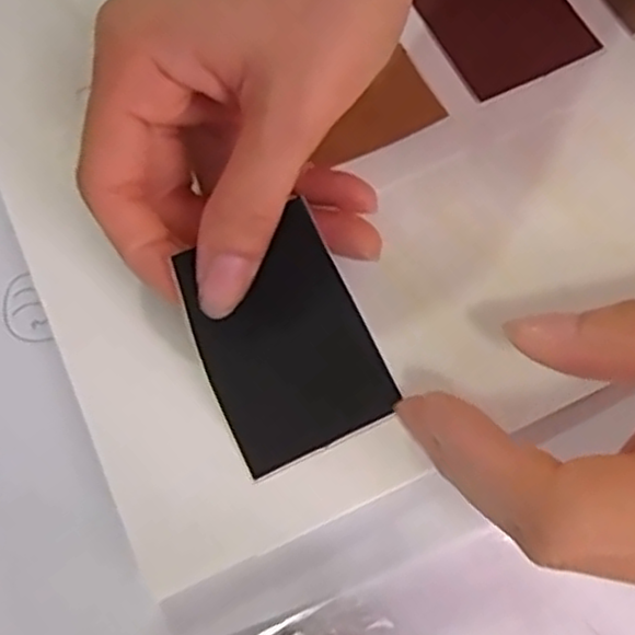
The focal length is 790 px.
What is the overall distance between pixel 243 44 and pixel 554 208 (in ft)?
0.373

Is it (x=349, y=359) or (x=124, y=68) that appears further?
(x=349, y=359)

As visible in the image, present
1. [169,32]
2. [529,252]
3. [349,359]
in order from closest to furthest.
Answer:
[169,32] → [349,359] → [529,252]

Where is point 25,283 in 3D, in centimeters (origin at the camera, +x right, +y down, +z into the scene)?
(-9.4, -1.1, 25.6)

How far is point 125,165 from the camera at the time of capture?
0.704ft

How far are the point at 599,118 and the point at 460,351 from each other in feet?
0.322

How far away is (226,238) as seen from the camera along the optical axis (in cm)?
21.6

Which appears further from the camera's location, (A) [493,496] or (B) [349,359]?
(B) [349,359]

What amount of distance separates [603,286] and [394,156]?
78 millimetres

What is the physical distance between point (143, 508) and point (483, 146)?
15.7cm

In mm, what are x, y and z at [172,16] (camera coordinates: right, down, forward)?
(-37, -76, 203)

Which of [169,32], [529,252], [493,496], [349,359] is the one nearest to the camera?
[493,496]

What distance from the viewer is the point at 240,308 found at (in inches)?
8.90

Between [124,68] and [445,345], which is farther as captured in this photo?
[445,345]

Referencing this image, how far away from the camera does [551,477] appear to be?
0.506ft

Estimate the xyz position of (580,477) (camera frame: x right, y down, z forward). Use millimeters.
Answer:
(51, 31, 151)

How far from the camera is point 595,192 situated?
0.837 feet

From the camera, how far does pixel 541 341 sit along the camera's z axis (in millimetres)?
186

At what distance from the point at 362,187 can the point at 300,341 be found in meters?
0.051

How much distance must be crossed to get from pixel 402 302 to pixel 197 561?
0.096 metres

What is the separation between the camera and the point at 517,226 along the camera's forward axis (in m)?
0.251

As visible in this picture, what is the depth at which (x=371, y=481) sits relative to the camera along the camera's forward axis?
218 mm

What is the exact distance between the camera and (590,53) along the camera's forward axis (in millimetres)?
271
